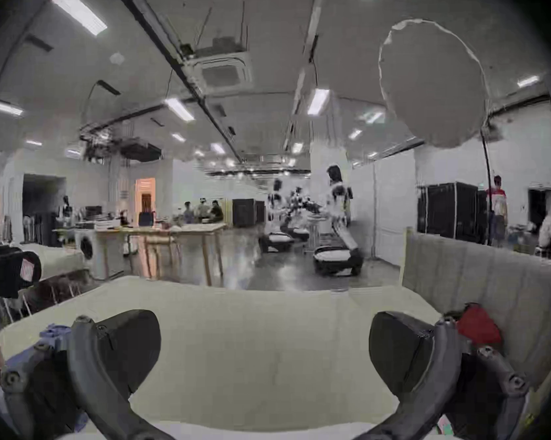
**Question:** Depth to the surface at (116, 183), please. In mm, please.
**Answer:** ~5621 millimetres

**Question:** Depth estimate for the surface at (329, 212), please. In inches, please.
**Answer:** ~91.6 inches

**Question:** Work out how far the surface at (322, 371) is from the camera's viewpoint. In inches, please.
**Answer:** ~17.0 inches

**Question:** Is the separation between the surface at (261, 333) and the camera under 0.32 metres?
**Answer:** Nope

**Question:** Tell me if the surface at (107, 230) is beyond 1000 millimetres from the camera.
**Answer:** Yep

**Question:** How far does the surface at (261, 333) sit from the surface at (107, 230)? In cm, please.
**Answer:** ~241.6 centimetres

